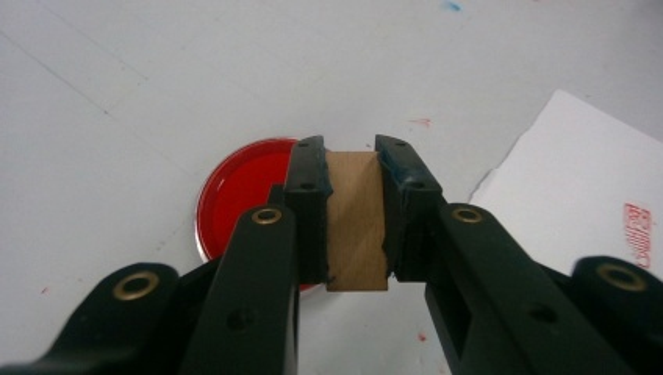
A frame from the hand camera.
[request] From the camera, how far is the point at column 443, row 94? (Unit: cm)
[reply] About 20.2 cm.
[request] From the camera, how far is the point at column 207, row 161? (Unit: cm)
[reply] About 18.3 cm.
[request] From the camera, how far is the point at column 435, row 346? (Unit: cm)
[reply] About 15.1 cm.
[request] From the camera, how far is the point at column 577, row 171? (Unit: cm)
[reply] About 18.5 cm.
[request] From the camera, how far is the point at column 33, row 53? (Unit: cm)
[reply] About 20.7 cm.
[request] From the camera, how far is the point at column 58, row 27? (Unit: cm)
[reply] About 21.5 cm.
